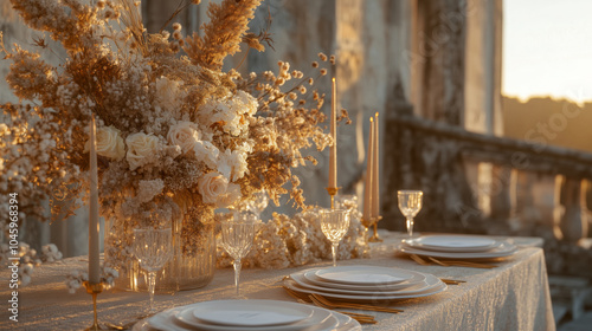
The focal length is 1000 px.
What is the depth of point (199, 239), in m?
1.866
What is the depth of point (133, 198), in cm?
180.1
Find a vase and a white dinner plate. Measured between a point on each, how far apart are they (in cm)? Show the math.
Vase: pixel (177, 267), depth: about 188.0 cm
White dinner plate: pixel (426, 292), depth: about 180.0 cm
Gap across the image: about 46.0 cm
Depth gap = 188.0 - 180.0 = 8.0 cm
Straight-line distance = sqrt(gap across the image^2 + depth gap^2) = sqrt(46.0^2 + 8.0^2) = 46.7 cm
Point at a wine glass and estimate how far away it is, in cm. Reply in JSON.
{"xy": [238, 239], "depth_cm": 179.8}
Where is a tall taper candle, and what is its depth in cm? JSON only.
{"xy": [94, 209], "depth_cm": 159.2}
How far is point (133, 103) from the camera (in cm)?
182.2
